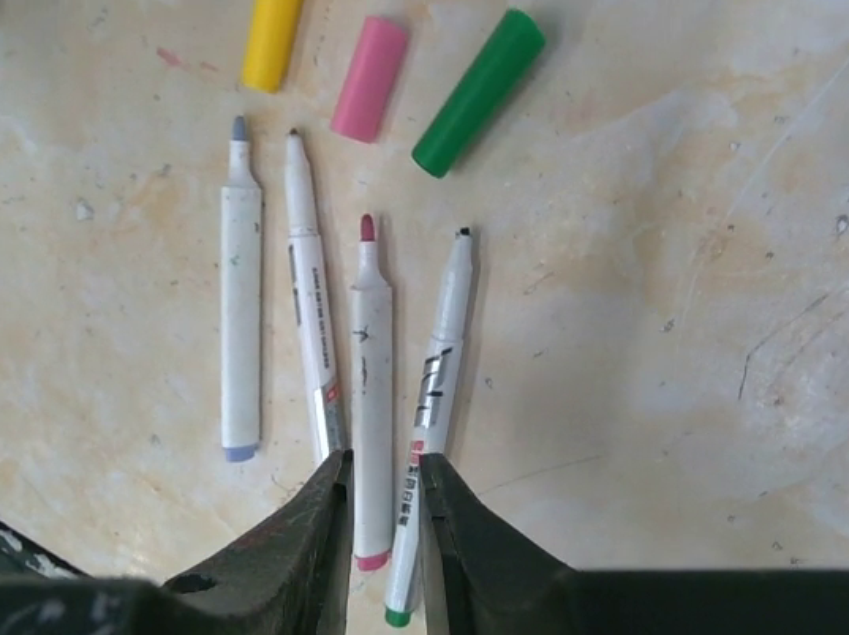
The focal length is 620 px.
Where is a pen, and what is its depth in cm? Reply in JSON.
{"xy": [441, 367], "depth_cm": 17.6}
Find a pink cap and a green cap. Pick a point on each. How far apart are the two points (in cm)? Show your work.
Pink cap: at (381, 46), depth: about 16.1 cm
Green cap: at (516, 43), depth: about 14.3 cm
Gap across the image: about 3.3 cm
Depth gap = 16.1 - 14.3 = 1.8 cm
Straight-line distance = sqrt(gap across the image^2 + depth gap^2) = sqrt(3.3^2 + 1.8^2) = 3.8 cm
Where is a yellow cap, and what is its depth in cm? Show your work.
Location: (272, 22)
Edge pixels: (248, 35), (293, 44)
Size in pixels = sqrt((293 - 248)^2 + (44 - 35)^2) = 46 px
True size: about 1.2 cm
Distance from the camera = focal length * true size / size in pixels = 620 * 1.2 / 46 = 16.2 cm
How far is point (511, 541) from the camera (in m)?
0.091
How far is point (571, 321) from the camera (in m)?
0.166
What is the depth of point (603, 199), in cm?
15.5
